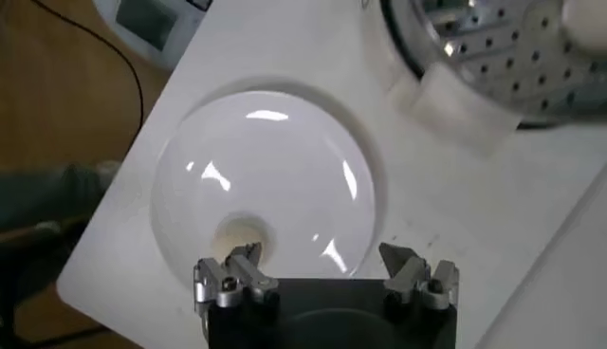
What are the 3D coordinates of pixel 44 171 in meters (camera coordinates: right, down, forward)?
(-0.860, -0.016, 1.005)

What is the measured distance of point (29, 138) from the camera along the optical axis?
1.225 m

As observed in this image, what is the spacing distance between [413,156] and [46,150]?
142.7 centimetres

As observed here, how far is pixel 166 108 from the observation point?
0.442m

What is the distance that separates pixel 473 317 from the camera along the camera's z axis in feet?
1.556

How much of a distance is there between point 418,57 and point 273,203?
10.81 inches

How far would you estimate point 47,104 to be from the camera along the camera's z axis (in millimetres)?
1206

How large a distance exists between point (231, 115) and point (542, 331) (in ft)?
1.859

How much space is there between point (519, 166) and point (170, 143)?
1.631 ft

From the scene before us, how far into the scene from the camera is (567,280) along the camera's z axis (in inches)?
18.23

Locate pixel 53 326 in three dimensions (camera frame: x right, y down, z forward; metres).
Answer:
(-1.135, 0.674, 1.379)

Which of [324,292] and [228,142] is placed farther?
[228,142]

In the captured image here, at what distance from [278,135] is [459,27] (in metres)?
0.248

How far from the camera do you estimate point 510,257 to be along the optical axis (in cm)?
46.3

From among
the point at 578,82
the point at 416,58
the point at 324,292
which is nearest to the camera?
the point at 324,292

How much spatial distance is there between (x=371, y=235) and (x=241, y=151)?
0.219 metres

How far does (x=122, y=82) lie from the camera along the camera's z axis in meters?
1.189

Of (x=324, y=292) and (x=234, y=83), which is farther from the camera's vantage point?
(x=234, y=83)

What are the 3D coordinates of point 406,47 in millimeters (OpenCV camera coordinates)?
(89, -114, 276)

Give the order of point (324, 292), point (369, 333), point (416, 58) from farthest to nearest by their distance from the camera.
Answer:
point (416, 58) → point (324, 292) → point (369, 333)

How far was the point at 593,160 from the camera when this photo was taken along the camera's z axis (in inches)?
17.56

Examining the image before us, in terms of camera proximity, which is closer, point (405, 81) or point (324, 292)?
point (324, 292)

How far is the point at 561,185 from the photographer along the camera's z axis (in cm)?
45.0
